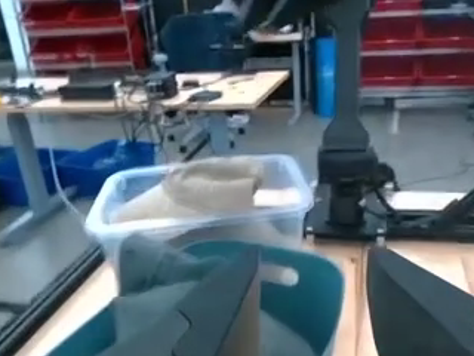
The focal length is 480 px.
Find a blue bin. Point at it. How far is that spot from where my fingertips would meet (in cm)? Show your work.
Where the fingertips would meet: pixel (316, 272), depth ≈ 11.0 cm
Blue bin: pixel (114, 155), depth ≈ 328.3 cm
Forward = object depth − fingertip depth = 328.3 − 11.0 = 317.3 cm
Right of the fingertips ≈ -108.7 cm
Down from the fingertips ≈ -24.7 cm
Total distance = √(forward² + right² + down²) = √(317.3² + (-108.7)² + (-24.7)²) = 336.3 cm
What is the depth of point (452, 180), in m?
2.99
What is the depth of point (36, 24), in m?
4.63
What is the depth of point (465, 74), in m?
4.23
